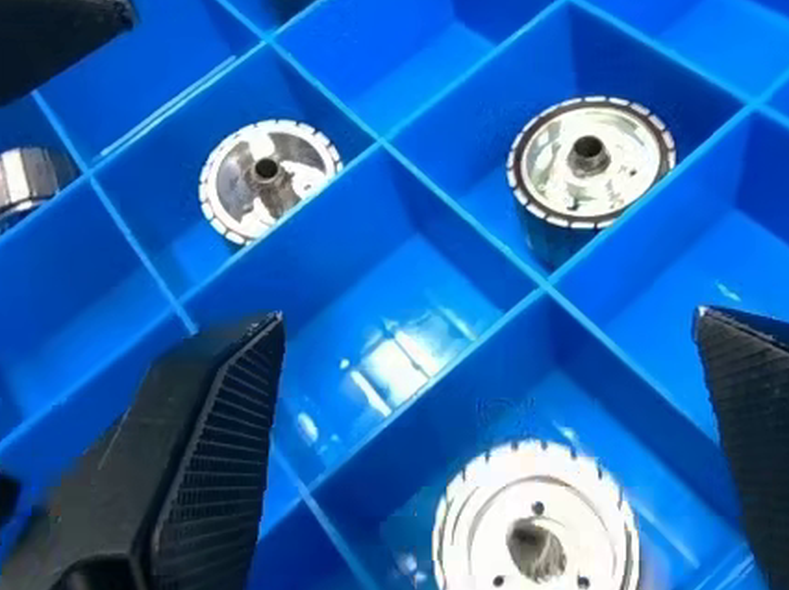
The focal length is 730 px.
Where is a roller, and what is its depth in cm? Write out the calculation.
Position in the image: (538, 555)
Edge pixels: (435, 562), (638, 548)
Size in the image = √((638 - 435)² + (562 - 548)²) = 203 px
Real size ≈ 4.2 cm
Depth = focal length · real size / size in the image = 730 · 4.2 / 203 = 15.1 cm
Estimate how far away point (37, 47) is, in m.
0.106
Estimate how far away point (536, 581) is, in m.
0.150
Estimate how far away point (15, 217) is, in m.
0.207
